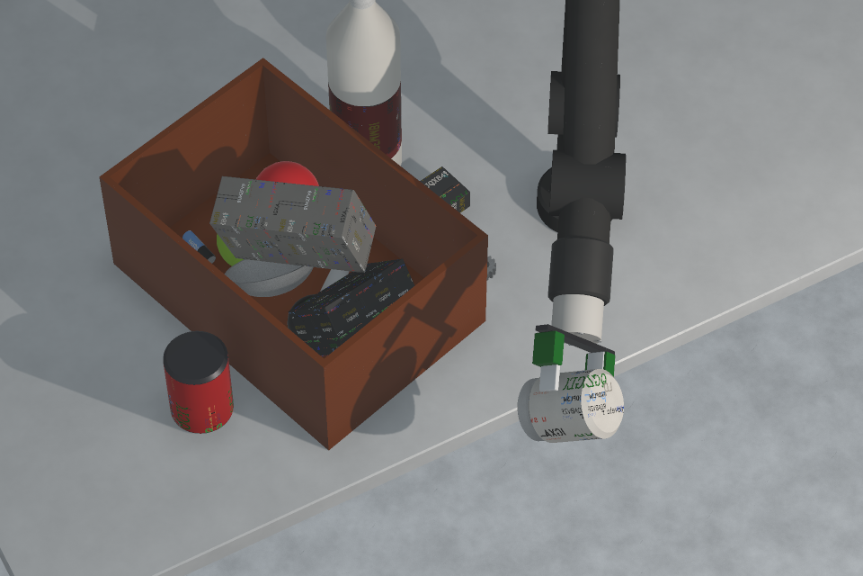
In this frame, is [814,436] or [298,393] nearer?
[298,393]

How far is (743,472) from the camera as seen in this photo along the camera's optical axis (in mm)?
3898

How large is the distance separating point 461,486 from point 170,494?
39.44 inches

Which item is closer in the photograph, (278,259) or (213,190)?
(278,259)

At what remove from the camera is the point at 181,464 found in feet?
9.74

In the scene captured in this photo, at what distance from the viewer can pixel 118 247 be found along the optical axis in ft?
10.15

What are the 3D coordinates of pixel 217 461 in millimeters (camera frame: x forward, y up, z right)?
(2971, -200, -248)

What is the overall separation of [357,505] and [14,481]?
3.235 feet

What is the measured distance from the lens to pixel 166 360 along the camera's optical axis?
115.00 inches

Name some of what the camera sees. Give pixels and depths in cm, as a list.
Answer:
- battery [199, 246]: 313.3 cm
- box [350, 304]: 294.1 cm

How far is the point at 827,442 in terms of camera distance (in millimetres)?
3930

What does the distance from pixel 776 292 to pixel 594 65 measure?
45.0cm

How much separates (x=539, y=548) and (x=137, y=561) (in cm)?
105.2

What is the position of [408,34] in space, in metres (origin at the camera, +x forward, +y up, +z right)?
(3.357, 0.330, -0.030)

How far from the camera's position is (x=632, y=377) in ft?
13.12

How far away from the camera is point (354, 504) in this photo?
3865 mm

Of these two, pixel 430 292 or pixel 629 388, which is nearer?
pixel 430 292

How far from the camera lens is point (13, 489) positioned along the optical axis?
2949 millimetres
